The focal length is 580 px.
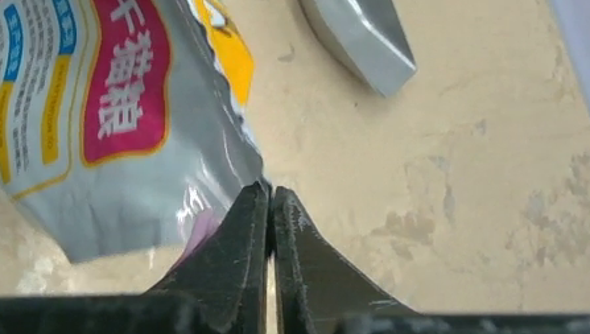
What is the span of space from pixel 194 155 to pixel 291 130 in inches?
12.37

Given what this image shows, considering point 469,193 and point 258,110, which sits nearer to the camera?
point 258,110

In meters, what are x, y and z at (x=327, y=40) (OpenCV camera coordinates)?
(0.028, -0.110, 0.490)

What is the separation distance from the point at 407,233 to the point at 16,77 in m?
0.397

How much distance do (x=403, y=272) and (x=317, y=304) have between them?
18.46 inches

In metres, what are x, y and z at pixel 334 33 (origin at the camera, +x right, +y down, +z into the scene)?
(0.033, -0.114, 0.483)

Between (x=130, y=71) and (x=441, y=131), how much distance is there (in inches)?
17.23

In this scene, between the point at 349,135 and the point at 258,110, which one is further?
the point at 349,135

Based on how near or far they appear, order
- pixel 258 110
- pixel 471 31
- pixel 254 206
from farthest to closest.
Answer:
pixel 471 31 → pixel 258 110 → pixel 254 206

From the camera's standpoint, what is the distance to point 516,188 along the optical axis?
2.018 ft

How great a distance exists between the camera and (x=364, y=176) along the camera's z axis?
51.8 centimetres

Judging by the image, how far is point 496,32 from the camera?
62.1 centimetres

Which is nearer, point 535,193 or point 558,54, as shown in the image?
point 535,193

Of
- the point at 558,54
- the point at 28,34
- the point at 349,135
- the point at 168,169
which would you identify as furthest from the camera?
the point at 558,54

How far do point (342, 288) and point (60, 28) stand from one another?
0.509ft

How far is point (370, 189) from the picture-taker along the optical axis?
520 mm

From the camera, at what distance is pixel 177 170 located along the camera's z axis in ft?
0.575

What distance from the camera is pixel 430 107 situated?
56.4 centimetres

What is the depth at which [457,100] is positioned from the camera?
583mm

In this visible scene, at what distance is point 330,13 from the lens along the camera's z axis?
19.30 inches

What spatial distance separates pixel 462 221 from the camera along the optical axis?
0.573 m

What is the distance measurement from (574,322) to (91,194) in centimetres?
18.2

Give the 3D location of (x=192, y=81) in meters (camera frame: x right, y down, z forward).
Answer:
(-0.030, -0.025, 0.164)
